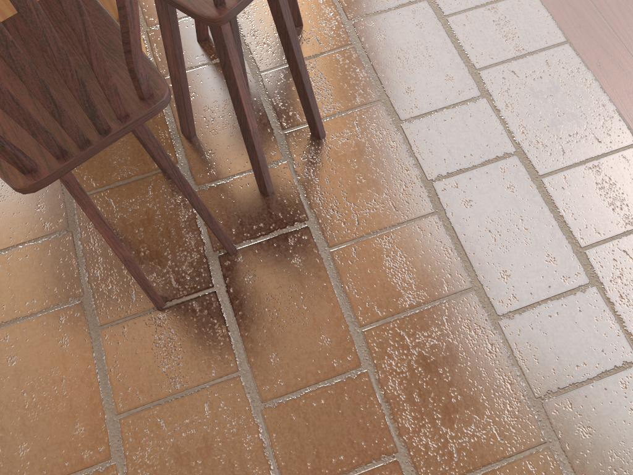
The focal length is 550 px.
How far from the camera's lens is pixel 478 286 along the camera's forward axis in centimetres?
185

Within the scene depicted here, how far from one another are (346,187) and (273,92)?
1.69 ft

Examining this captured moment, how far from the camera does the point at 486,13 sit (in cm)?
231

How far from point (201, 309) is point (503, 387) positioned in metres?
1.01

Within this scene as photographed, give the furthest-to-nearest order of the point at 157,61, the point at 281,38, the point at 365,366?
the point at 157,61
the point at 365,366
the point at 281,38

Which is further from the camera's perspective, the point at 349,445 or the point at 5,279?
the point at 5,279

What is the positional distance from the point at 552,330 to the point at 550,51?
116cm

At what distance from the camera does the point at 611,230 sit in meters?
1.91

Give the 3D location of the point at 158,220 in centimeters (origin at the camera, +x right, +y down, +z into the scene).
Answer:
(-57, -6, 198)

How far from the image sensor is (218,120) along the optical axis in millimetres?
2140

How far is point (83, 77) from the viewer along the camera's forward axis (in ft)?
3.83

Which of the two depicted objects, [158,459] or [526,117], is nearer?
[158,459]

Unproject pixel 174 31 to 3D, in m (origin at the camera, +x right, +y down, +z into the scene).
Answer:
(-0.41, -0.59, 1.57)

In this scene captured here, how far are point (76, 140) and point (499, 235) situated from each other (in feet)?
4.60

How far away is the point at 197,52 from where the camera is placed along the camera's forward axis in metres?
2.27

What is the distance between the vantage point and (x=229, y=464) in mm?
1656

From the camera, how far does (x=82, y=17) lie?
827 mm

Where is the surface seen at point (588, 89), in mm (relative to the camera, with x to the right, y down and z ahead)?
(1064, -579, 2142)

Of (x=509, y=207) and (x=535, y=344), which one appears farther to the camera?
(x=509, y=207)

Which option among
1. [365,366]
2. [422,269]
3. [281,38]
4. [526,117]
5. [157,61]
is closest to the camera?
[281,38]

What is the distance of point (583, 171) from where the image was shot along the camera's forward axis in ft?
6.58

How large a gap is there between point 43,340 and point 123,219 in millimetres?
484

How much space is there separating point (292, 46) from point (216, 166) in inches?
23.6
